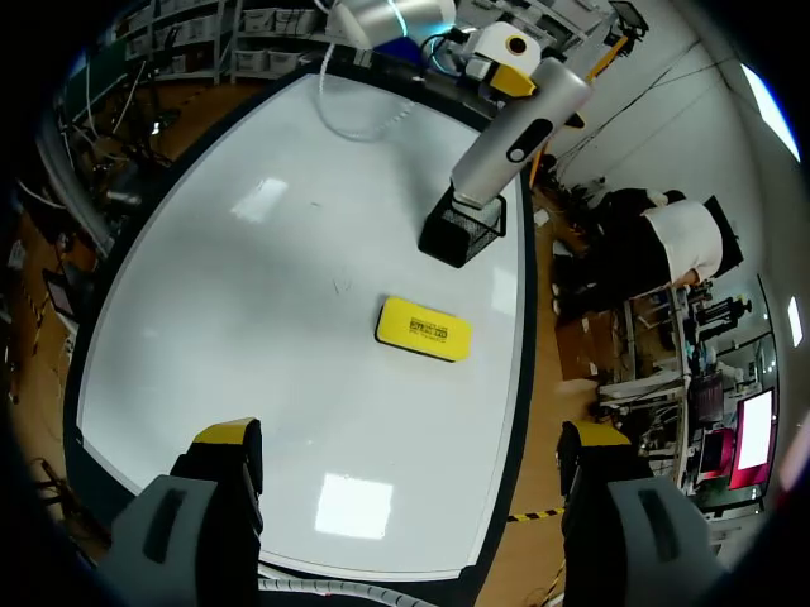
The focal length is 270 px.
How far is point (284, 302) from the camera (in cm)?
27.5
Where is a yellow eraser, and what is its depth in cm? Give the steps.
Pixel: (420, 329)
Edge pixels: (419, 353), (431, 310)
Apparent size = sqrt((431 - 419)^2 + (353 - 310)^2) = 45 px
Physical size: about 5.1 cm
Depth = focal length * physical size / apparent size = 270 * 5.1 / 45 = 30.6 cm
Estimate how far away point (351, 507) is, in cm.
22.6
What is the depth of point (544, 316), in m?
1.556
